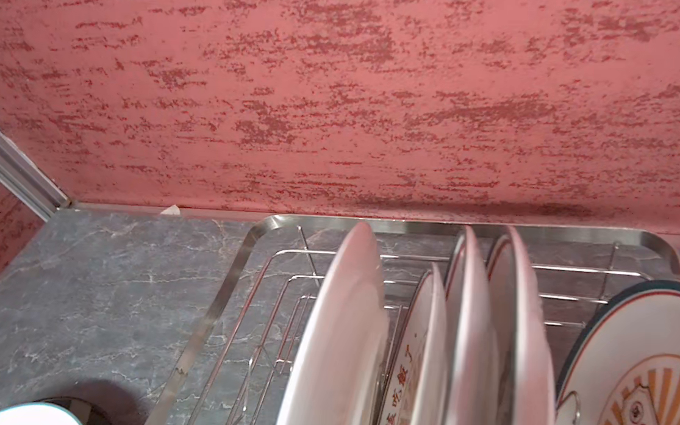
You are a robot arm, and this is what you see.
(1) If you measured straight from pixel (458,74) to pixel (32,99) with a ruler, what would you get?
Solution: The Euclidean distance from pixel (458,74) to pixel (32,99) measures 20.0 in.
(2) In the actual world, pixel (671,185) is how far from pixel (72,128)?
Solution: The estimated distance from pixel (72,128) to pixel (671,185) is 26.4 in.
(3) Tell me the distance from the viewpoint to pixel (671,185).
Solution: Pixel (671,185) lies at roughly 13.3 in from the camera.
